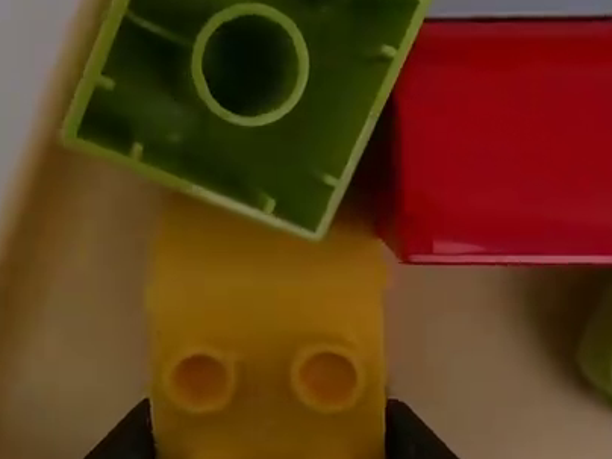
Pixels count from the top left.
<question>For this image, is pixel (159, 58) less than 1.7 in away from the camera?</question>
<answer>No.</answer>
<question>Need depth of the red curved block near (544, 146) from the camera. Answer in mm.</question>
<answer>Roughly 65 mm.</answer>
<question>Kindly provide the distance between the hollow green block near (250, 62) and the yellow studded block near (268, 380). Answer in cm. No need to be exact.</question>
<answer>Roughly 4 cm.</answer>
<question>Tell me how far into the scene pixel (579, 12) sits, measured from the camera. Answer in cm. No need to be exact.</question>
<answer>Roughly 7 cm.</answer>
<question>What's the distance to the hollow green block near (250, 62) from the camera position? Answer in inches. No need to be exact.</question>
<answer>Roughly 3 in.</answer>
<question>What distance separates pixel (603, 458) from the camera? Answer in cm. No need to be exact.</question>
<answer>Roughly 11 cm.</answer>
